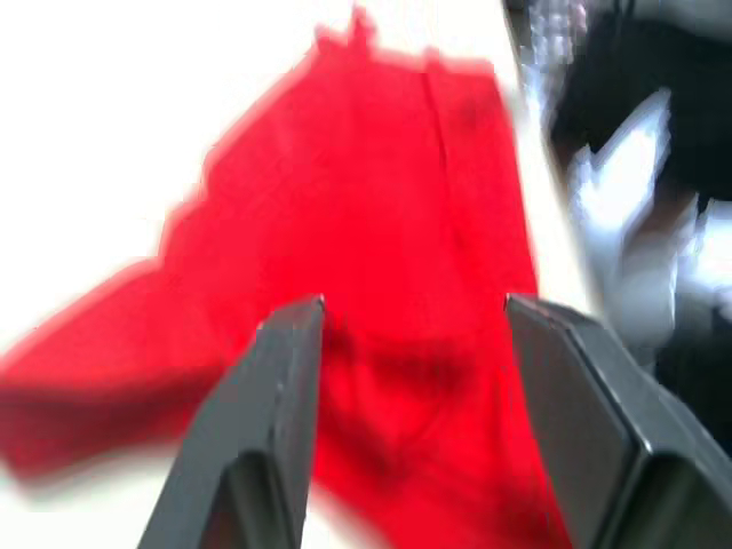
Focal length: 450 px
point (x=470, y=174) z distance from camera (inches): 10.9
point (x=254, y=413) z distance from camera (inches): 2.4
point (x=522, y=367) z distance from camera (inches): 3.8
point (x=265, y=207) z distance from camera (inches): 8.9
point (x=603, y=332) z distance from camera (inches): 2.9
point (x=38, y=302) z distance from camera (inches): 6.7
